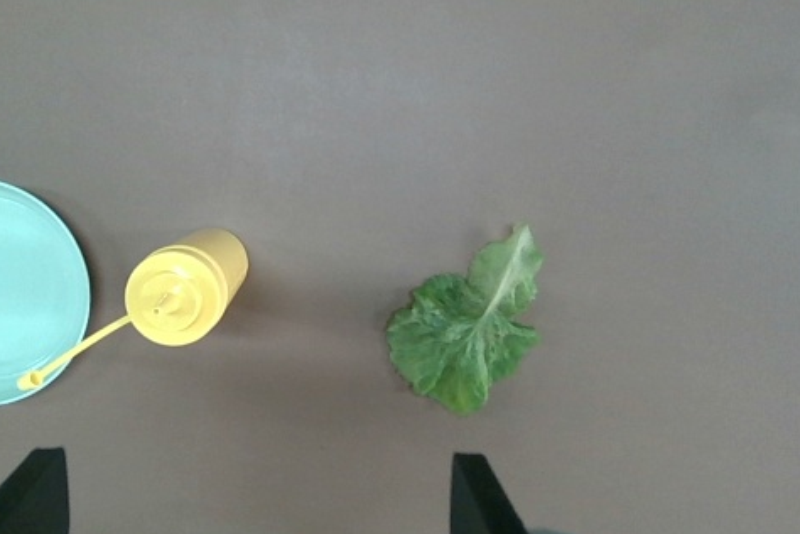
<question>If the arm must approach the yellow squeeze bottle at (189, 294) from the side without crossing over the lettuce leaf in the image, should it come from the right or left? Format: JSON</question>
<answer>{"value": "left"}</answer>
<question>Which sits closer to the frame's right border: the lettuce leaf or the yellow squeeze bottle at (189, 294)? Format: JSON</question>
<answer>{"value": "the lettuce leaf"}</answer>
